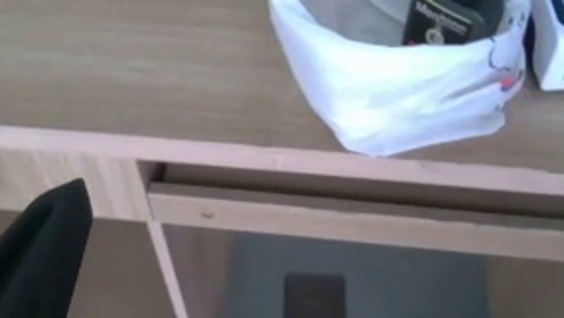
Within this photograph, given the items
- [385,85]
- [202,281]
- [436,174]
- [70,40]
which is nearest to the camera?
[385,85]

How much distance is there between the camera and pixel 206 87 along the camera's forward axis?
54.5 cm

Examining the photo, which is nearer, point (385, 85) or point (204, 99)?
point (385, 85)

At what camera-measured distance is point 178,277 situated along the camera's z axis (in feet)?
2.509

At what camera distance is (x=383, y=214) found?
58.1 cm

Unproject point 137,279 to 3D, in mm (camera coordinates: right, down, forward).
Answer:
(-239, 199, 1067)

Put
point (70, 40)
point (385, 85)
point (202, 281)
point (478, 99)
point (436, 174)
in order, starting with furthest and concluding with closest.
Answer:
point (202, 281), point (70, 40), point (436, 174), point (478, 99), point (385, 85)

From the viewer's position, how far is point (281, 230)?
2.036 feet

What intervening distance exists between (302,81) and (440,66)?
97 millimetres

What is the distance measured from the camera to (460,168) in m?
0.504

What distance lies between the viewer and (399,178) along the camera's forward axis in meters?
0.519

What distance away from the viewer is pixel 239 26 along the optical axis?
59.5 centimetres

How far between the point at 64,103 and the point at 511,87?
34.4 centimetres

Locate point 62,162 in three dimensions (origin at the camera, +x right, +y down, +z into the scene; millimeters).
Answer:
(-190, 4, 566)

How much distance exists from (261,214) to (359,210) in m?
0.090

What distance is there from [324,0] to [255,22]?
64 millimetres

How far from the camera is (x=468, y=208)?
23.84 inches

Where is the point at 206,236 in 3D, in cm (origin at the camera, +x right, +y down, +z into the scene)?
(-11.0, 11.2, 93.7)

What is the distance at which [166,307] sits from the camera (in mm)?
1032

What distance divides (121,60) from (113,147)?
87 mm

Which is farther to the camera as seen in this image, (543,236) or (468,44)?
(543,236)

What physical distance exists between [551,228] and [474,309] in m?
0.640

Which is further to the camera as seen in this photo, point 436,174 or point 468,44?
point 436,174
